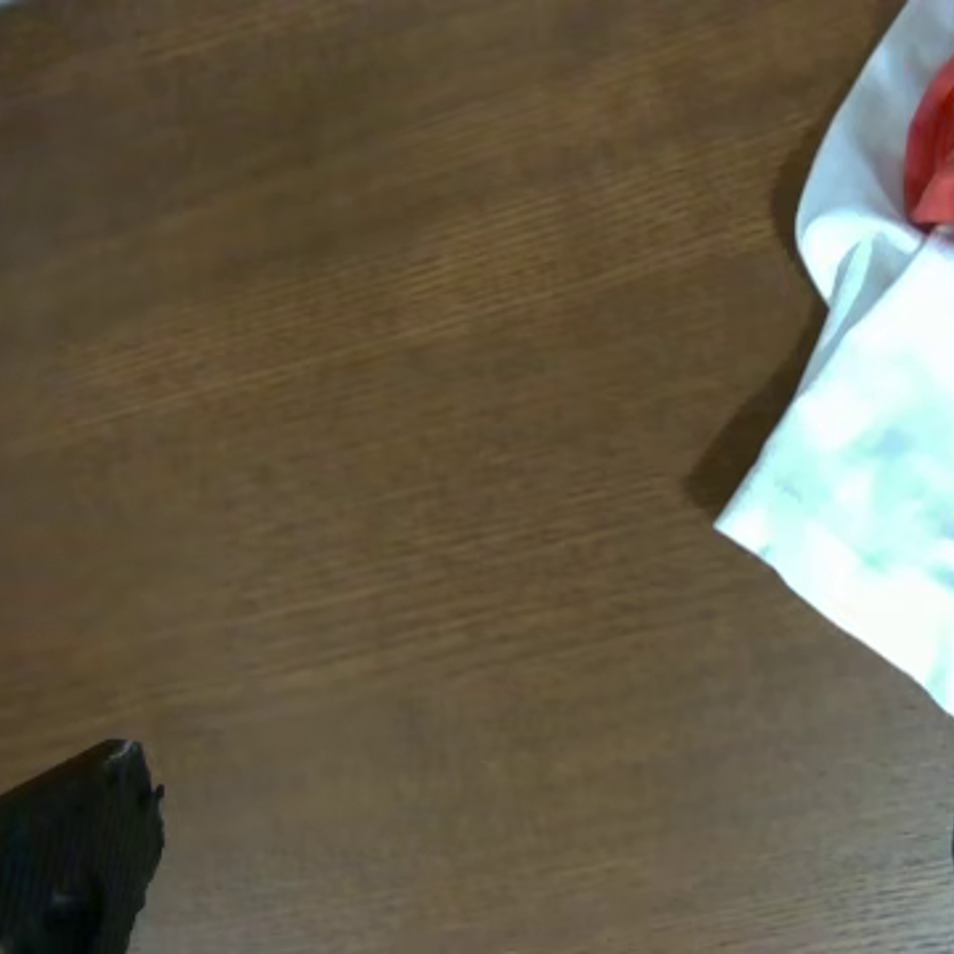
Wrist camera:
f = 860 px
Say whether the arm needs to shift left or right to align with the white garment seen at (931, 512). right
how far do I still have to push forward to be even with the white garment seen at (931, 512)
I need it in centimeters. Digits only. 13.8
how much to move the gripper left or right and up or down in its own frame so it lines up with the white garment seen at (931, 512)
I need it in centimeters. right: 10.1, then down: 3.6
